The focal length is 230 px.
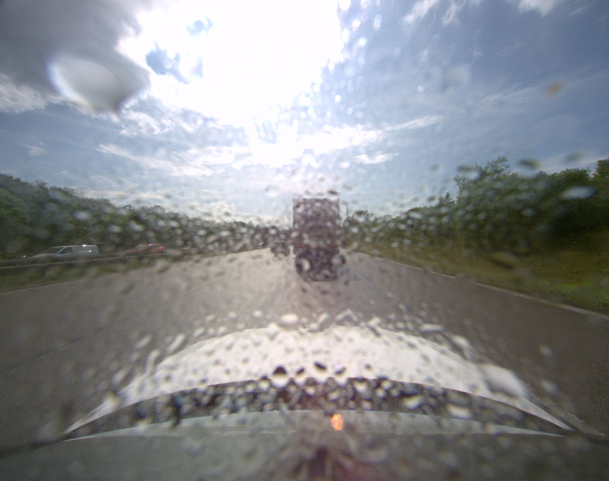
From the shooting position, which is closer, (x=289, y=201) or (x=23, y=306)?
(x=23, y=306)

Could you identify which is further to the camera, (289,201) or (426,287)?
(289,201)

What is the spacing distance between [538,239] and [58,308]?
2183 centimetres

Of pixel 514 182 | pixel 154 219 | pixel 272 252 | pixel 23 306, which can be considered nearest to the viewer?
pixel 23 306

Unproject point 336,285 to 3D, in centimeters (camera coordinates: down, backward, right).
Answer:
(152, -753, 90)

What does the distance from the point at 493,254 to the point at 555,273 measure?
5.15 m

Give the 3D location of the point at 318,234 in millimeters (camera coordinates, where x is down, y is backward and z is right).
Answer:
(-224, -12455, 540)

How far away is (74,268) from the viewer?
10476 millimetres

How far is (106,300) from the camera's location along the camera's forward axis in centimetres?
596

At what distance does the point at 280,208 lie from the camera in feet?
40.0

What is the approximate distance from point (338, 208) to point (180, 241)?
78.3m

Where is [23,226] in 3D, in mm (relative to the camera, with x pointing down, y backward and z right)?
(-1670, -29615, -37076)

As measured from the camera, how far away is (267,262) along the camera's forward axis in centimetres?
1630

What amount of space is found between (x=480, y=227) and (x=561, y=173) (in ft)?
17.3

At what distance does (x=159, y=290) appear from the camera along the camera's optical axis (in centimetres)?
713

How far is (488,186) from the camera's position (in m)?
16.7

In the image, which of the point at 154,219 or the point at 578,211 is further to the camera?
the point at 154,219

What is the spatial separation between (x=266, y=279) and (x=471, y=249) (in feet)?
57.3

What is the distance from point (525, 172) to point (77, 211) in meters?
61.7

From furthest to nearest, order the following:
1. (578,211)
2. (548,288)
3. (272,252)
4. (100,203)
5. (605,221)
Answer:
(100,203), (272,252), (578,211), (605,221), (548,288)

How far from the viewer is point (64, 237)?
35661mm

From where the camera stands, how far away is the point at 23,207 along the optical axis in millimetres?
30083

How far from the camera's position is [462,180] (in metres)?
22.1
